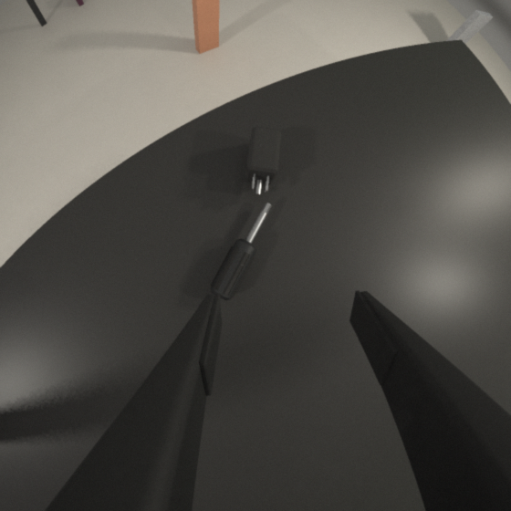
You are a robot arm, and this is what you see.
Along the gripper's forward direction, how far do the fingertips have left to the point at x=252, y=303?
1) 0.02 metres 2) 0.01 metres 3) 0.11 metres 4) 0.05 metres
3) 0.11 metres
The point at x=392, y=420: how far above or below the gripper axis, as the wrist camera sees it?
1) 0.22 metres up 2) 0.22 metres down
2) 0.22 metres down
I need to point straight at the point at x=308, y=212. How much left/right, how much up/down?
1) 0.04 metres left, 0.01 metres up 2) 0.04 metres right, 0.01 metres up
2) 0.04 metres right, 0.01 metres up
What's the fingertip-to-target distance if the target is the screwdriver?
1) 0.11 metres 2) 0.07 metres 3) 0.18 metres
1) 0.11 metres
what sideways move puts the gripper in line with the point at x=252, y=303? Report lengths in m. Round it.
0.02 metres left
